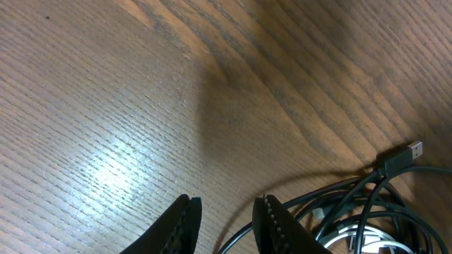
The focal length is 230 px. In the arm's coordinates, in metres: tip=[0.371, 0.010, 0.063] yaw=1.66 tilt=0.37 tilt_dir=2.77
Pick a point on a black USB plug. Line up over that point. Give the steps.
Black USB plug: at (397, 161)
Going straight down, the gripper lands at: (209, 160)
Gap right in the picture ≈ 0.153 m
Gap up in the picture ≈ -0.005 m
Picture right, in the arm's axes = (cos(yaw), sin(yaw)) = (cos(1.66), sin(1.66)) = (-0.089, 0.996)
Picture up, in the arm's axes = (-sin(yaw), cos(yaw)) = (-0.996, -0.089)
Move = gap right · picture right + gap up · picture up = 0.153 · (-0.089, 0.996) + (-0.005) · (-0.996, -0.089) = (-0.009, 0.153) m
Target = tip + move = (0.371, 0.010) + (-0.009, 0.153) = (0.362, 0.163) m
Length of the move = √((-0.009)² + 0.153²) = 0.153 m
Already lined up (within 0.02 m)? 0.153 ≥ 0.02, so no
